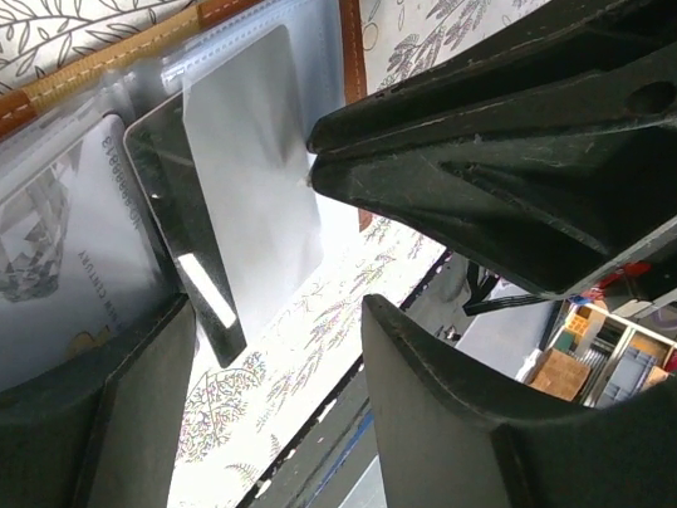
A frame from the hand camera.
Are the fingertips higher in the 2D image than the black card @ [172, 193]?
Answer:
No.
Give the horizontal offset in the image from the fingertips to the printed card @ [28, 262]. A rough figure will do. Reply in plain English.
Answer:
Roughly 0.04 meters to the left.
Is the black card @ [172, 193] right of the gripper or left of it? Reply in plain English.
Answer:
Left, as far as I can tell.
